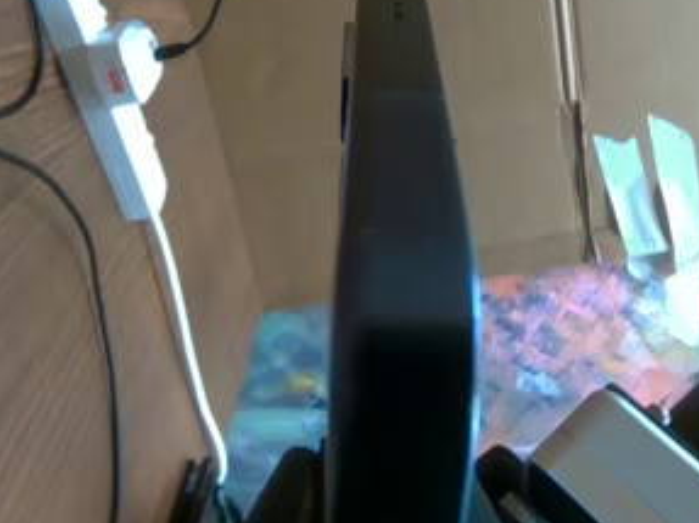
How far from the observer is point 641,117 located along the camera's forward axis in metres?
1.02

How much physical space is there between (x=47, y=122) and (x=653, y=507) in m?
0.47

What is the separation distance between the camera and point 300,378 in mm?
1195

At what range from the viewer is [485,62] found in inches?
38.70

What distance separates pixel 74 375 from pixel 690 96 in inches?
33.02

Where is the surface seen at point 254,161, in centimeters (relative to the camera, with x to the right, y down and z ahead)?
(-12.5, -13.2, 103.7)

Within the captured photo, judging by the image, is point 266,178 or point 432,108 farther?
point 266,178

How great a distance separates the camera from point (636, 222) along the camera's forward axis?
1080 millimetres

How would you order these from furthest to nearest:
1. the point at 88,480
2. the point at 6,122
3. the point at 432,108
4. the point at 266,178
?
the point at 266,178, the point at 88,480, the point at 6,122, the point at 432,108

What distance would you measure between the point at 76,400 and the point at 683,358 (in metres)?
0.94

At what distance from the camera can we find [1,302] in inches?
17.19

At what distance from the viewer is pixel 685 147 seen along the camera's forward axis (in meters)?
1.03

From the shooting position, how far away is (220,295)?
889 mm

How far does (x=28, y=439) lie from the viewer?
0.44m

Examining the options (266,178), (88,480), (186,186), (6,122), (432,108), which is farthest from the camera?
(266,178)

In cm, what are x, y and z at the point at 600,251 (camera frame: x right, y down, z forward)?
(34.6, -1.5, 109.8)

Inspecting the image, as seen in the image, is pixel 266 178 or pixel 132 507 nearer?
pixel 132 507

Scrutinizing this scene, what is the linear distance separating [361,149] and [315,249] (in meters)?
1.02

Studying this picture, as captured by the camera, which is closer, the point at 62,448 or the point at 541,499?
the point at 541,499

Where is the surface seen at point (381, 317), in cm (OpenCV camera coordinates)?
(0.2, 0.4, 5.6)

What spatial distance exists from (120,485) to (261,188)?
1.853ft

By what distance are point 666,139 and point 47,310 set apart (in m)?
0.83

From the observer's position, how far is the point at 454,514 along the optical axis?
0.200ft
